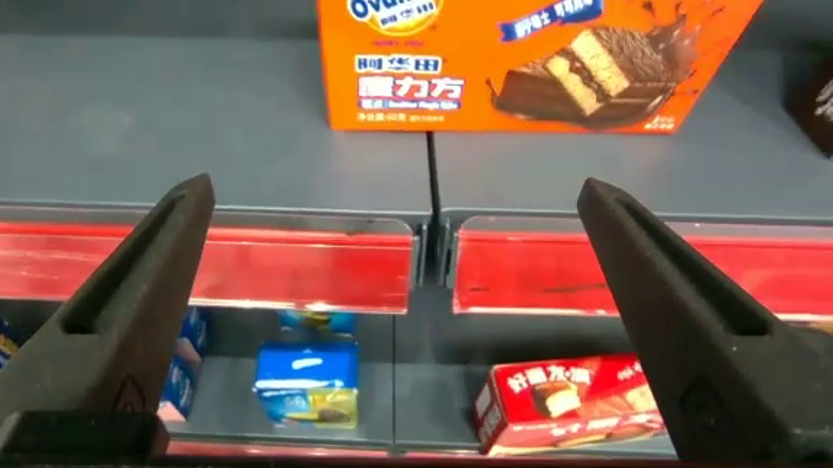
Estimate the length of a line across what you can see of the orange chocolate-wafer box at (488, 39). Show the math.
Actual size ~ 17.9 cm
Edge pixels: (320, 39), (737, 39)
Size in the image = 737 - 320 = 417 px
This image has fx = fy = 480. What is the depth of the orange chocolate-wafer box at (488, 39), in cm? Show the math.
Depth = focal length * actual size / size in the image = 480 * 17.9 / 417 = 20.6 cm
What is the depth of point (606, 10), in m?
0.195
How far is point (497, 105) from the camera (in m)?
0.234
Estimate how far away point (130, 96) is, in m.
0.269
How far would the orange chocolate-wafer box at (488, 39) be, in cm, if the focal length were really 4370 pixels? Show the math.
Depth = focal length * actual size / size in the image = 4370 * 17.9 / 417 = 187.6 cm
